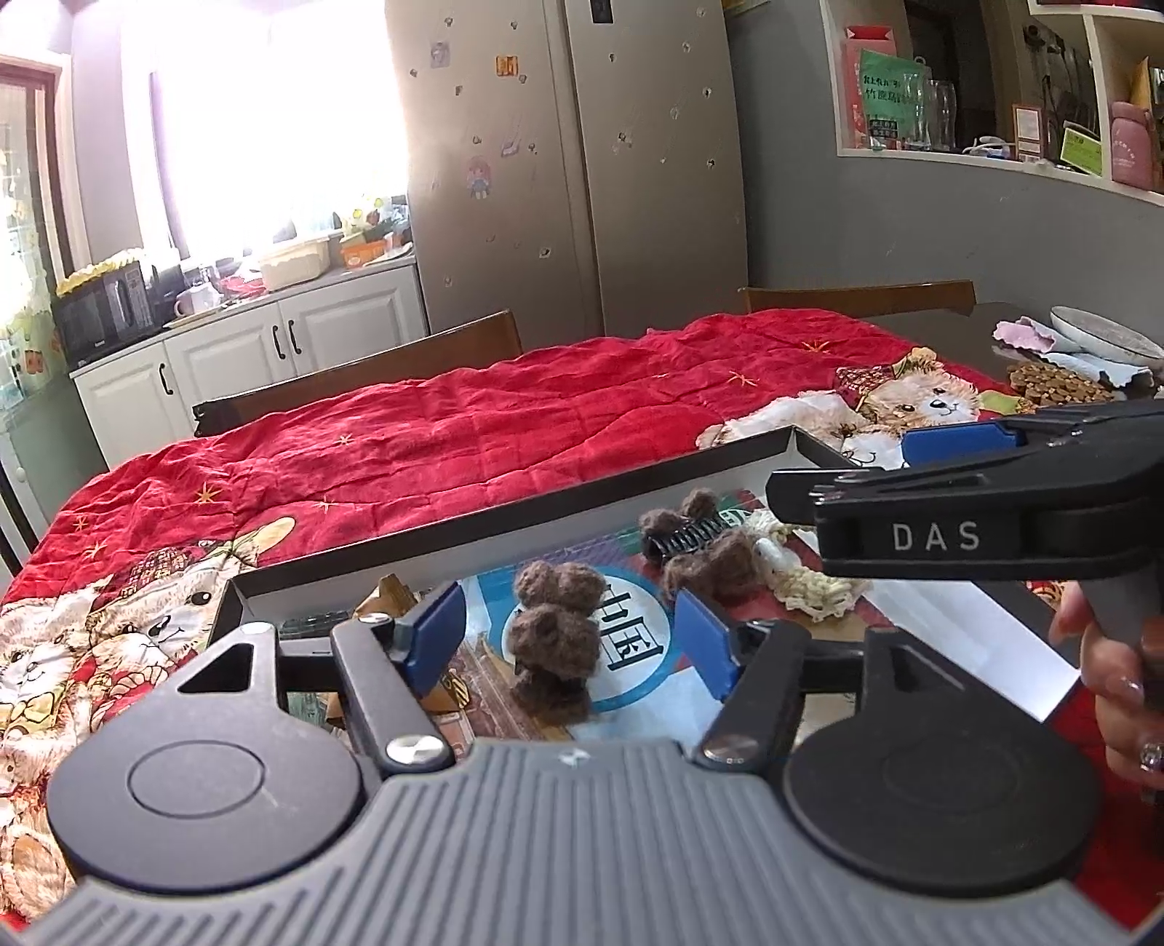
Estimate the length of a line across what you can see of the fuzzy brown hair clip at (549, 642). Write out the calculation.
Actual span ≈ 3.0 cm
Edge pixels: (509, 638), (599, 647)
Span in pixels = √((599 - 509)² + (647 - 638)²) = 90 px
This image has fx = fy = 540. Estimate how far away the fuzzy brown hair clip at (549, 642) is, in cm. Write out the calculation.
Distance = focal length × actual span / span in pixels = 540 × 3.0 / 90 = 18.0 cm
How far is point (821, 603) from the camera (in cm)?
20.9
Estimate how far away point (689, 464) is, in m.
0.28
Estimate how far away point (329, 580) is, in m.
0.24
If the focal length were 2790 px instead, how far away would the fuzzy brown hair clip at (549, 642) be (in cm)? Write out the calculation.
Distance = focal length × actual span / span in pixels = 2790 × 3.0 / 90 = 93.0 cm
